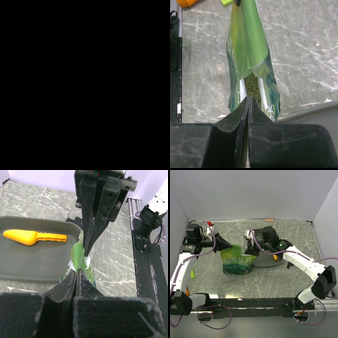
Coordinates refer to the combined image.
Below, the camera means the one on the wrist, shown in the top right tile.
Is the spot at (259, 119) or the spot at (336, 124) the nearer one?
The spot at (259, 119)
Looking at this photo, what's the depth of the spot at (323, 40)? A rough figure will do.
435 mm
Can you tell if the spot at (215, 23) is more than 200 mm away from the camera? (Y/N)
Y
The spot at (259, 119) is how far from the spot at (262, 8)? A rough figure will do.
482 mm
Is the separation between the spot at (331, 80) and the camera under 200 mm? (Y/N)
N
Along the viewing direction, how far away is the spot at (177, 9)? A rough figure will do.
481 mm
